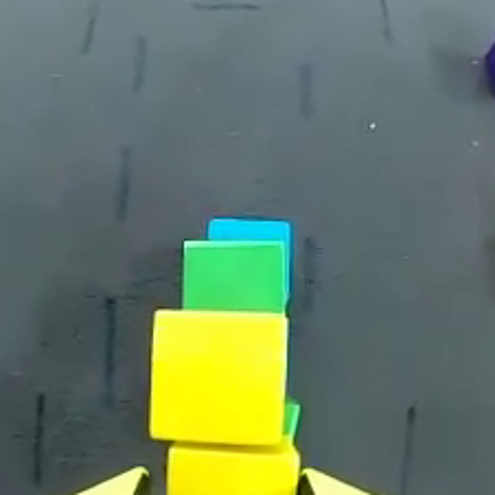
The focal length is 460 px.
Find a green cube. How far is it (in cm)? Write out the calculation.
Pixel: (228, 274)
Endpoints: (185, 277), (285, 277)
Size in the image = 285 - 185 = 100 px
Actual size ≈ 3.0 cm
Distance from the camera = focal length * actual size / size in the image = 460 * 3.0 / 100 = 13.8 cm
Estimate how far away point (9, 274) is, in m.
0.204
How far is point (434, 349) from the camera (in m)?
0.186
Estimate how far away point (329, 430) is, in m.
0.185
